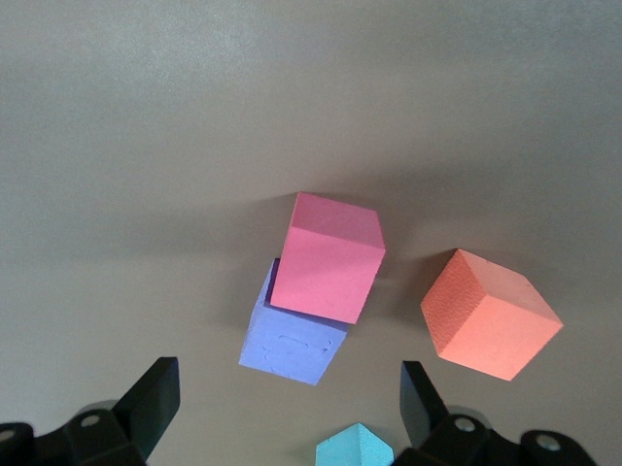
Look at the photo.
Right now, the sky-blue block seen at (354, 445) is 0.27 m from the gripper tips.
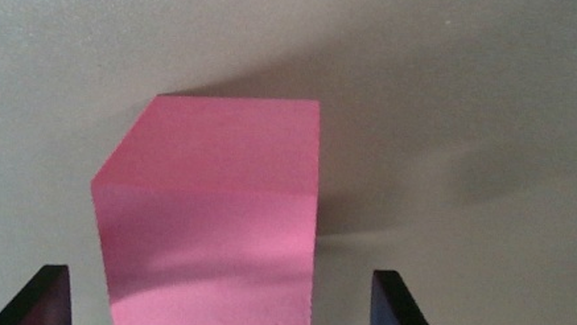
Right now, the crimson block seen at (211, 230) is 0.04 m from the gripper tips.
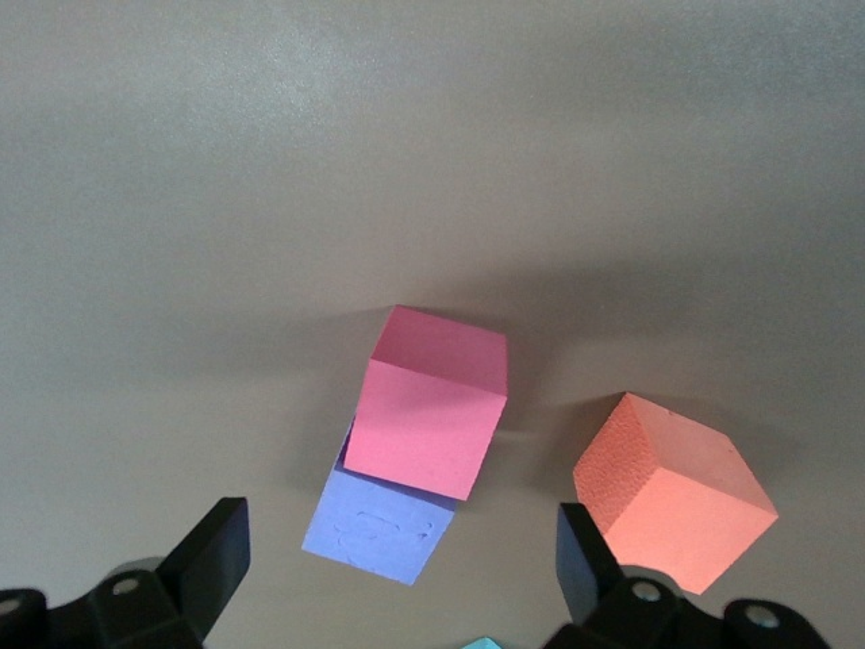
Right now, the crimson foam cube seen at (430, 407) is 0.07 m from the gripper tips.
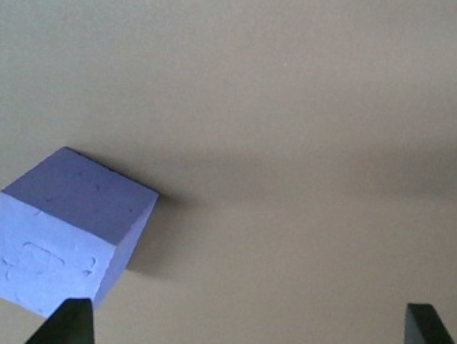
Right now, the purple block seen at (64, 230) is 0.13 m from the gripper tips.
